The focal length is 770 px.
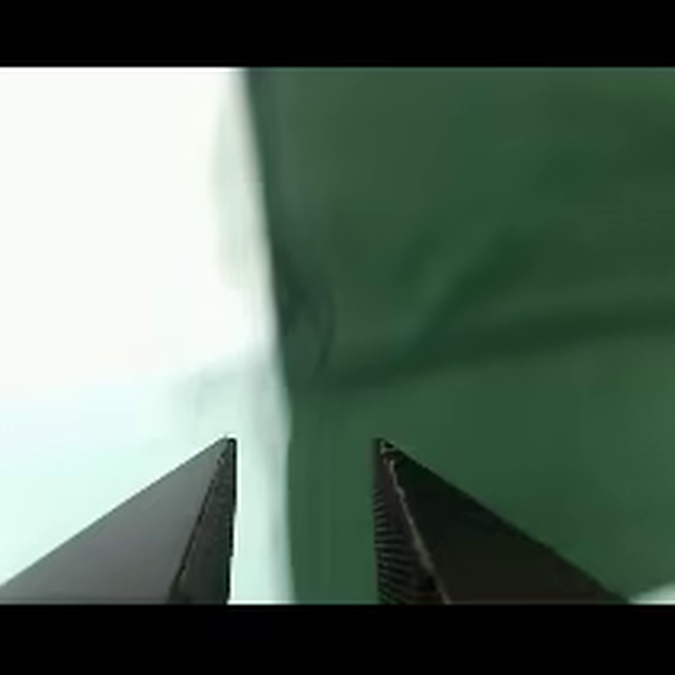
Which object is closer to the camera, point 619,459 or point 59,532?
point 59,532

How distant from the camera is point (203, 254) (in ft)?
0.845

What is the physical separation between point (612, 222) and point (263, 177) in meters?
0.145

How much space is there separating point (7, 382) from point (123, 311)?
0.145ft

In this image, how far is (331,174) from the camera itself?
26.2 cm

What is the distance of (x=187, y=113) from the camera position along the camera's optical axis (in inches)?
9.37

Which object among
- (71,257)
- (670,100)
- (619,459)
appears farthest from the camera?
(619,459)

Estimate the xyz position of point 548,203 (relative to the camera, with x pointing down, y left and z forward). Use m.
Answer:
(-0.051, -0.080, 0.296)

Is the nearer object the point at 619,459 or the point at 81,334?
the point at 81,334

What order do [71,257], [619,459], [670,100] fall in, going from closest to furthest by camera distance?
[71,257] → [670,100] → [619,459]

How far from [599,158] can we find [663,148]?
0.029 metres

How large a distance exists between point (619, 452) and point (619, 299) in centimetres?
7.9

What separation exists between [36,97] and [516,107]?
0.161 m

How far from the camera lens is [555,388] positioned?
1.093 ft

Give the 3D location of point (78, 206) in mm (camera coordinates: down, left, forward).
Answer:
(-41, 81, 238)

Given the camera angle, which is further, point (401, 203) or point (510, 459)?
point (510, 459)

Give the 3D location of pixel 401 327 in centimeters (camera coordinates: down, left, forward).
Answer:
(-0.4, -2.4, 29.6)

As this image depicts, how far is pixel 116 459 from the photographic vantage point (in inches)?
10.87

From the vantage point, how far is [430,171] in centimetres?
27.4

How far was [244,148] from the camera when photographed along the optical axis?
0.248 m

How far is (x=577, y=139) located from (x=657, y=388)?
12.8 centimetres

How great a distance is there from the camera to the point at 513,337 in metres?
0.315

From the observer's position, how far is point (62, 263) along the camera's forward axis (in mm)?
243
